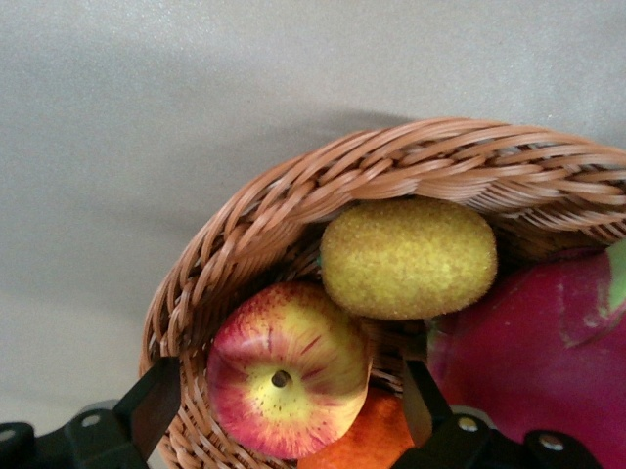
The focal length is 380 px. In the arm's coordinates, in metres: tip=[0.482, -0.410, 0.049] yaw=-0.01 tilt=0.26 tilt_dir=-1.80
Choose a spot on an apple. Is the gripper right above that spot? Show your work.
Apple: pixel (290, 363)
Where the gripper would land: (292, 381)
Offset right in the image ≈ 0.002 m
Offset up in the image ≈ 0.021 m
Image right, in the arm's axes = (cos(yaw), sin(yaw)) = (cos(-0.01), sin(-0.01)) = (1.000, -0.010)
Image up, in the arm's axes = (-sin(yaw), cos(yaw)) = (0.010, 1.000)
Move = offset right × image right + offset up × image up = 0.002 × (1.000, -0.010) + 0.021 × (0.010, 1.000) = (0.002, 0.021) m
Target = tip + move = (0.482, -0.410) + (0.002, 0.021) = (0.484, -0.389) m
Distance to move = √(0.002² + 0.021²) = 0.021 m
Lined up (within 0.02 m)? 0.021 ≥ 0.02, so no
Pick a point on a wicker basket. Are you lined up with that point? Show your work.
Wicker basket: pixel (549, 188)
Where the gripper would land: (292, 381)
Offset right in the image ≈ 0.091 m
Offset up in the image ≈ 0.086 m
Image right, in the arm's axes = (cos(yaw), sin(yaw)) = (cos(-0.01), sin(-0.01)) = (1.000, -0.010)
Image up, in the arm's axes = (-sin(yaw), cos(yaw)) = (0.010, 1.000)
Move = offset right × image right + offset up × image up = 0.091 × (1.000, -0.010) + 0.086 × (0.010, 1.000) = (0.092, 0.085) m
Target = tip + move = (0.482, -0.410) + (0.092, 0.085) = (0.574, -0.325) m
Distance to move = √(0.092² + 0.085²) = 0.125 m
Lined up (within 0.02 m)? 0.125 ≥ 0.02, so no
